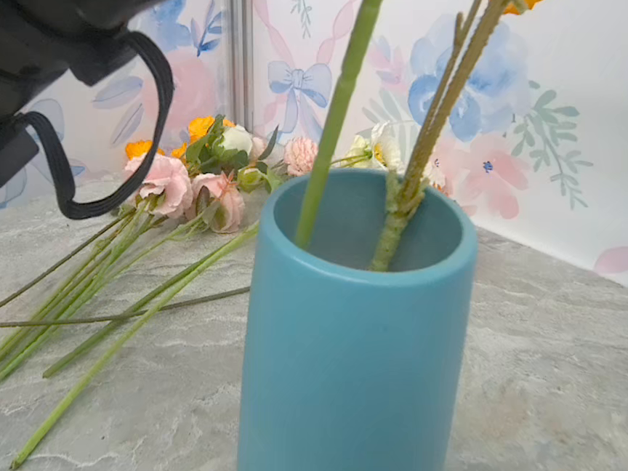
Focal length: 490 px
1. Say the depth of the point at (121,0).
8.2cm.
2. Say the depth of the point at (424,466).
18.2cm.
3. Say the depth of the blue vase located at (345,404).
15.7cm.
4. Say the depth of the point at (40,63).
12.6cm.
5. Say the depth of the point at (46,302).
43.3cm.
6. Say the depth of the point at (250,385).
18.7cm.
